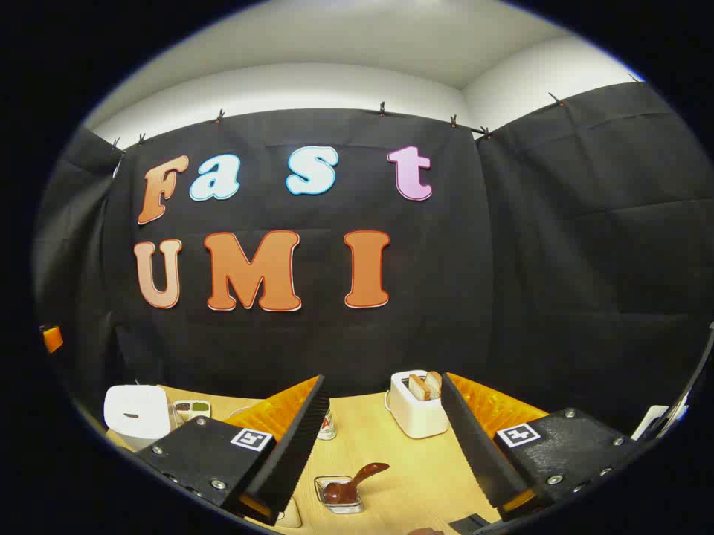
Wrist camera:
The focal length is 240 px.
white toaster in view: YES
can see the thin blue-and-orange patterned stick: NO
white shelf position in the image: Not in view
